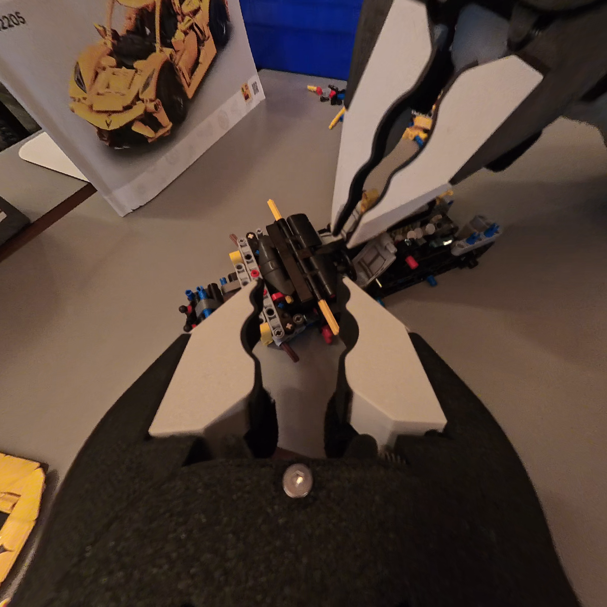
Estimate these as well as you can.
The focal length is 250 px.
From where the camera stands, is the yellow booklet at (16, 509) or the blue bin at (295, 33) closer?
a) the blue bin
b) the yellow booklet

b) the yellow booklet

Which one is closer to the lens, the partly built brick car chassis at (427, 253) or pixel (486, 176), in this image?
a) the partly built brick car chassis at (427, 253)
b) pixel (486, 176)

a) the partly built brick car chassis at (427, 253)

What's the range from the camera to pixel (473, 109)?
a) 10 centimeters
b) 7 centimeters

a) 10 centimeters

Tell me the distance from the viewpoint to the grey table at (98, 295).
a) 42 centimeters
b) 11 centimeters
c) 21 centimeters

c) 21 centimeters

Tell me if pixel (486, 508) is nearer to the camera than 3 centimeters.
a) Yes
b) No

b) No

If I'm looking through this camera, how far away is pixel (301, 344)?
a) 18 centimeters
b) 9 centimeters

a) 18 centimeters

